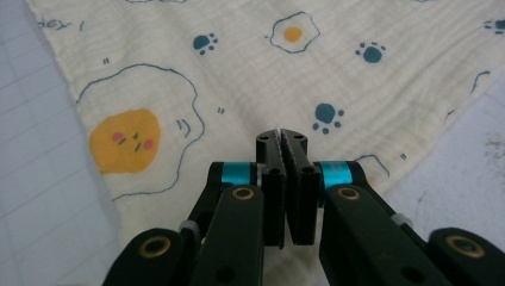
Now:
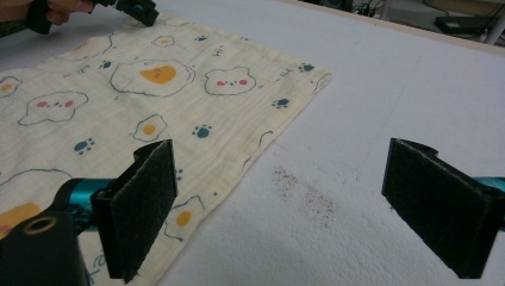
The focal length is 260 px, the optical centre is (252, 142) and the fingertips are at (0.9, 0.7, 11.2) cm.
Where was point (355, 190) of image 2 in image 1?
out of view
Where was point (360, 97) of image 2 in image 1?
out of view
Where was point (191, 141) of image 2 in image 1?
[355, 65]
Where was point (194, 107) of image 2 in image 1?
[356, 12]
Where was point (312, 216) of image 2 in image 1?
out of view
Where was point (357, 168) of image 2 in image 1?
out of view
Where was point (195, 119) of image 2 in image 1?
[359, 31]
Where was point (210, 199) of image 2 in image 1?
[396, 163]
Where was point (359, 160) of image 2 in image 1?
out of view
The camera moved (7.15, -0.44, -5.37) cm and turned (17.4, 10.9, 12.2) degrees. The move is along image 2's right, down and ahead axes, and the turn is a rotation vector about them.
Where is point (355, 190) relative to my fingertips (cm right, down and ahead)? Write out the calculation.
In image 1: out of view, so can't triangulate
Estimated depth ≈ 17.6 cm
Right of the camera = (x - centre x) * depth / focal length = (355 - 252) * 17.6 / 260 = 7.0 cm
Down from the camera = (y - centre y) * depth / focal length = (190 - 142) * 17.6 / 260 = 3.2 cm
Offset = (right, down, depth) - fingertips = (7.0, 3.2, 17.6) - (0.9, 0.7, 11.2) = (6.1, 2.5, 6.4) cm
Between the fingers? no
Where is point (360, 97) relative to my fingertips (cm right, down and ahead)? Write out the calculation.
In image 1: out of view, so can't triangulate
Estimated depth ≈ 24.6 cm
Right of the camera = (x - centre x) * depth / focal length = (360 - 252) * 24.6 / 260 = 10.2 cm
Down from the camera = (y - centre y) * depth / focal length = (97 - 142) * 24.6 / 260 = -4.3 cm
Offset = (right, down, depth) - fingertips = (10.2, -4.3, 24.6) - (0.9, 0.7, 11.2) = (9.3, -5.0, 13.4) cm
Between the fingers? no
